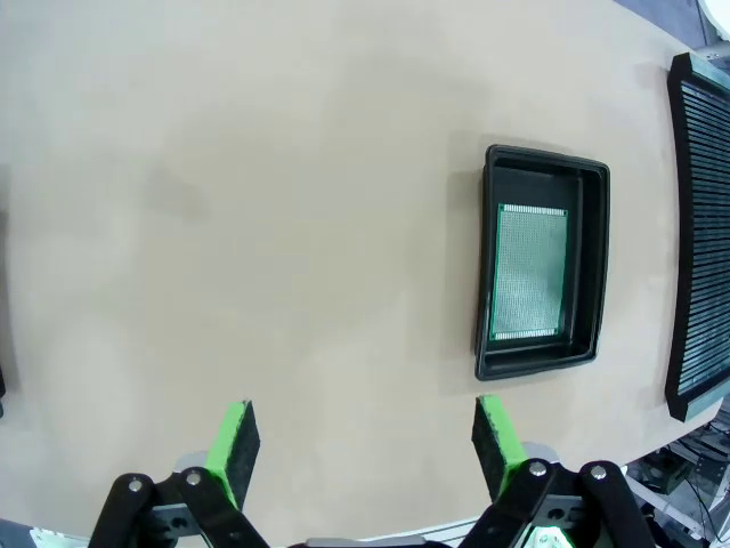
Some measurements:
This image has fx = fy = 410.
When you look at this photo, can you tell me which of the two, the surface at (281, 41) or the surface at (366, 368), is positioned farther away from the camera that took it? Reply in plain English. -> The surface at (366, 368) is deeper.
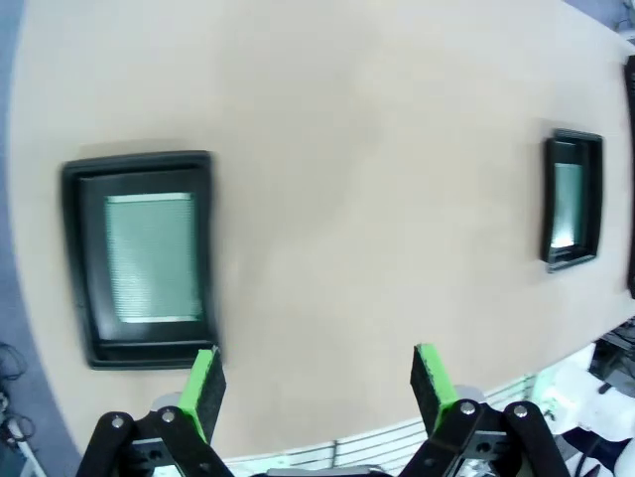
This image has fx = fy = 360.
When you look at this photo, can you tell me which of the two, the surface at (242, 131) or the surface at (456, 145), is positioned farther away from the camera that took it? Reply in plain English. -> The surface at (456, 145) is deeper.
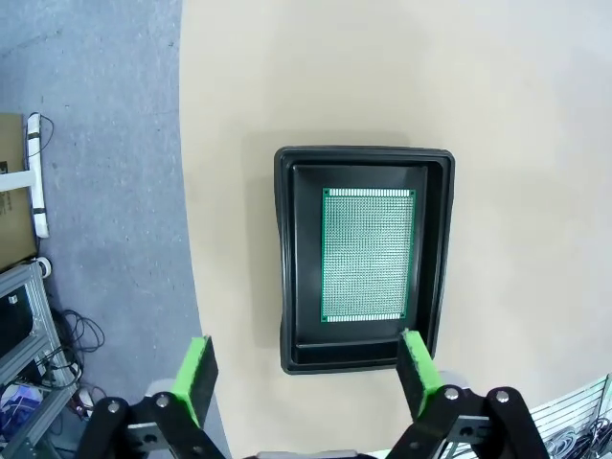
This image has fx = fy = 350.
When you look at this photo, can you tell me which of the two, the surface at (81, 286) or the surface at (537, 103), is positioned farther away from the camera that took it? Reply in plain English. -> The surface at (81, 286) is deeper.
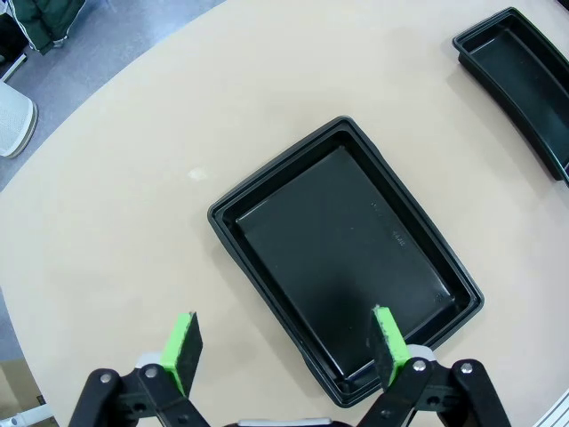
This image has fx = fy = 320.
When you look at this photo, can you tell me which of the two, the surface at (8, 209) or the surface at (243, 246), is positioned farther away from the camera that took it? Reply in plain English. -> The surface at (8, 209) is deeper.
